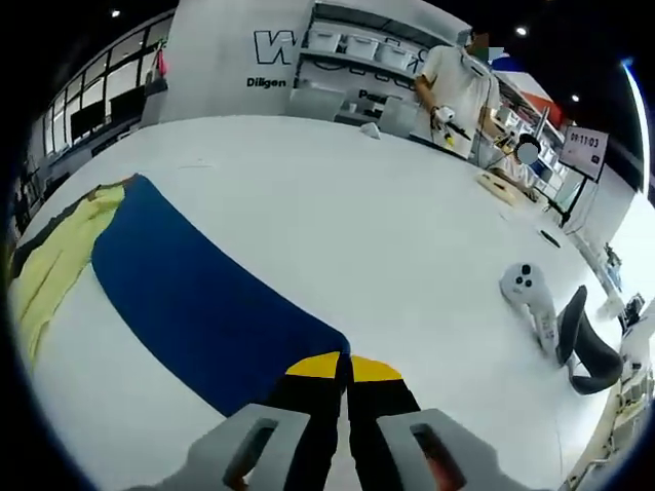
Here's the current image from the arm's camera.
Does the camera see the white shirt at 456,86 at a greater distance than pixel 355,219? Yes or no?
Yes.
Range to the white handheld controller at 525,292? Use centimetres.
Roughly 17.7 centimetres.
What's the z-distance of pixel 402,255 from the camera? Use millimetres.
Roughly 228 millimetres.
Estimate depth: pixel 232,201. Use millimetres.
Roughly 252 millimetres.
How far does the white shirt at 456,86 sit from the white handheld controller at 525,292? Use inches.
Roughly 42.1 inches.
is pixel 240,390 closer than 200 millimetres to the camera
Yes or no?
Yes.
